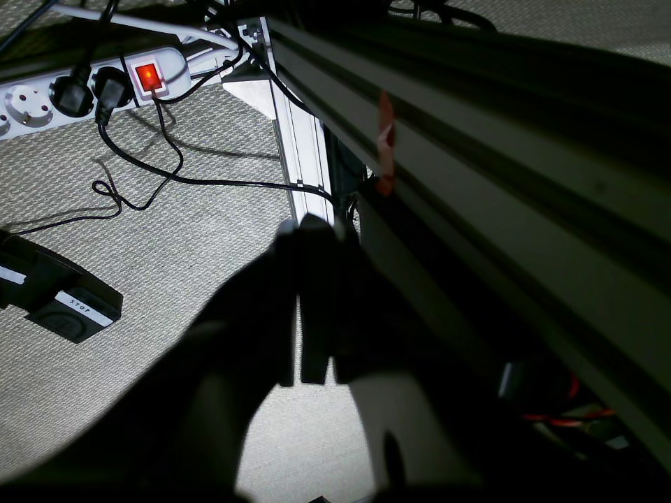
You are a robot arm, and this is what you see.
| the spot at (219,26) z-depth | 39.5 centimeters |
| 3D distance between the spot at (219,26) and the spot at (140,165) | 22.2 centimeters |
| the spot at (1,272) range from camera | 49.7 centimeters |
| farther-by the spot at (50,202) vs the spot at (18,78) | 13.8 centimeters |
